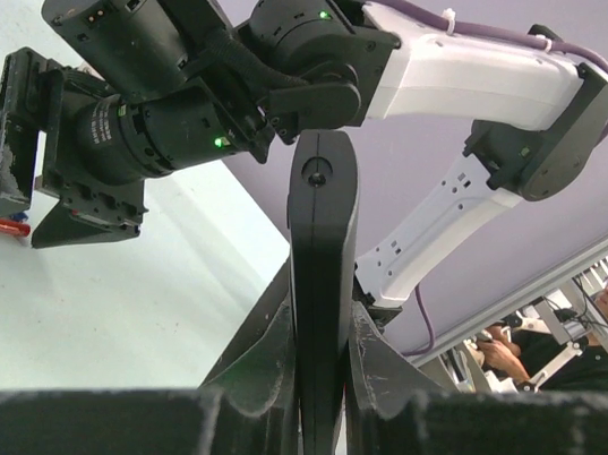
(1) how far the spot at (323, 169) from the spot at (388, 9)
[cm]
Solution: A string stretched from the spot at (323, 169) to the spot at (388, 9) would measure 24.8 cm.
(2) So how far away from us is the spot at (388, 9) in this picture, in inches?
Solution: The spot at (388, 9) is at a depth of 11.7 in.
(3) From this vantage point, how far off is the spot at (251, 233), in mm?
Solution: Measured from the camera, the spot at (251, 233) is 718 mm away.
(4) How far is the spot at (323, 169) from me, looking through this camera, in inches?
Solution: The z-distance from the camera to the spot at (323, 169) is 3.7 in.
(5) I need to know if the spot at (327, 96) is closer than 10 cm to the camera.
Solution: No
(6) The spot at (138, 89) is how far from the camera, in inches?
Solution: From the viewpoint of this photo, the spot at (138, 89) is 9.4 in away.
